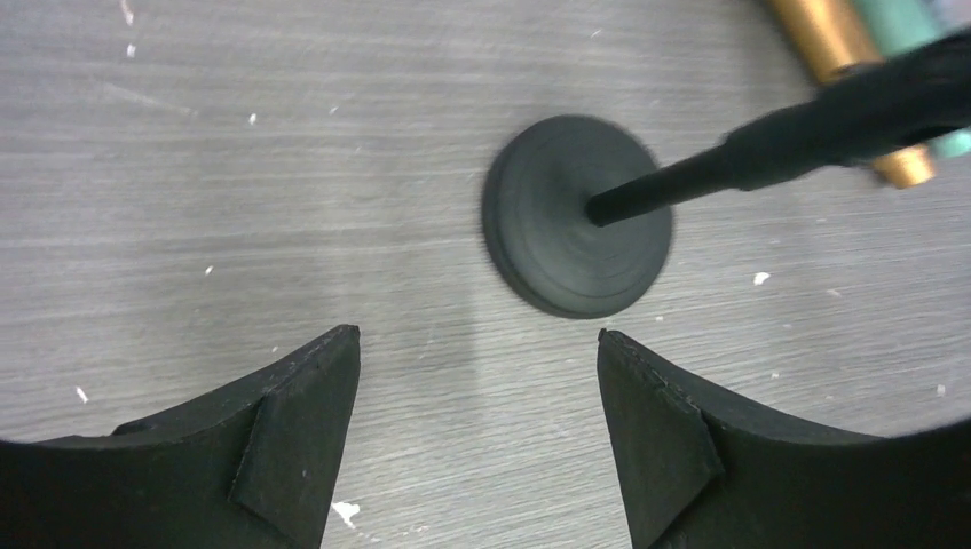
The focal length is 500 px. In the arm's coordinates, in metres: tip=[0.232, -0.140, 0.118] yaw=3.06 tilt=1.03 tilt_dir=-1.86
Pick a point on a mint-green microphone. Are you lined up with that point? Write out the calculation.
Mint-green microphone: pixel (905, 25)
Where the gripper would land if it went straight down: (412, 337)
Error right in the picture ≈ 0.318 m
Error up in the picture ≈ 0.209 m
Picture right, in the arm's axes = (cos(yaw), sin(yaw)) = (cos(3.06), sin(3.06)) = (-0.997, 0.082)
Picture up, in the arm's axes = (-sin(yaw), cos(yaw)) = (-0.082, -0.997)
Move = error right × picture right + error up × picture up = 0.318 × (-0.997, 0.082) + 0.209 × (-0.082, -0.997) = (-0.334, -0.182) m
Target = tip + move = (0.232, -0.140) + (-0.334, -0.182) = (-0.102, -0.322) m
Distance to move = √((-0.334)² + (-0.182)²) = 0.380 m
Lined up (within 0.02 m)? 0.380 ≥ 0.02, so no
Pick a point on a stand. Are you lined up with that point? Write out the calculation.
Stand: pixel (581, 197)
Where the gripper would land if it went straight down: (412, 337)
Error right in the picture ≈ 0.081 m
Error up in the picture ≈ 0.072 m
Picture right, in the arm's axes = (cos(yaw), sin(yaw)) = (cos(3.06), sin(3.06)) = (-0.997, 0.082)
Picture up, in the arm's axes = (-sin(yaw), cos(yaw)) = (-0.082, -0.997)
Move = error right × picture right + error up × picture up = 0.081 × (-0.997, 0.082) + 0.072 × (-0.082, -0.997) = (-0.087, -0.065) m
Target = tip + move = (0.232, -0.140) + (-0.087, -0.065) = (0.145, -0.205) m
Distance to move = √((-0.087)² + (-0.065)²) = 0.109 m
Lined up (within 0.02 m)? 0.109 ≥ 0.02, so no
